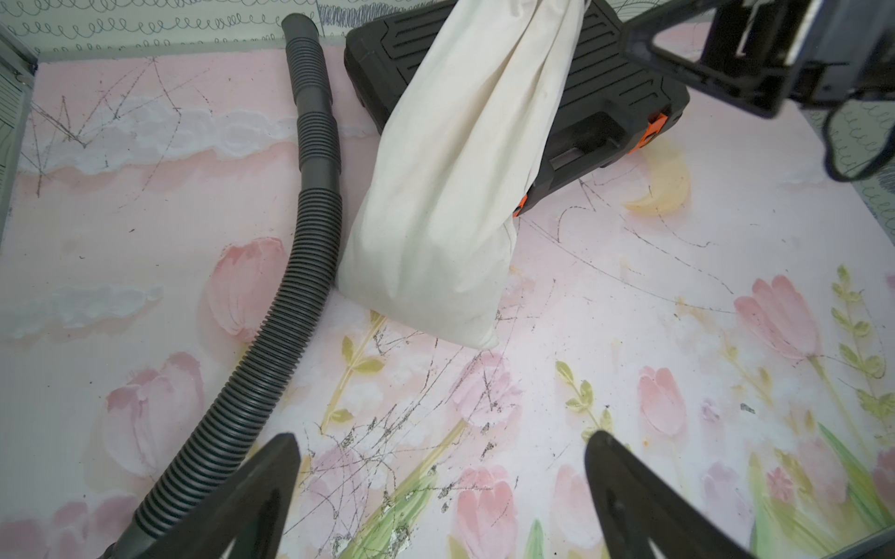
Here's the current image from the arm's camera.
Operator: The black corrugated hose sideways from the fingers: how far in metres? Use signs: + is right.
Robot: -0.182
Operator: Identify whether the cloth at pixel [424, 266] is left or right of the gripper in the image.
Robot: left
Operator: What distance along the pointing axis separates the jaws from the cloth in metres?
Robot: 0.163
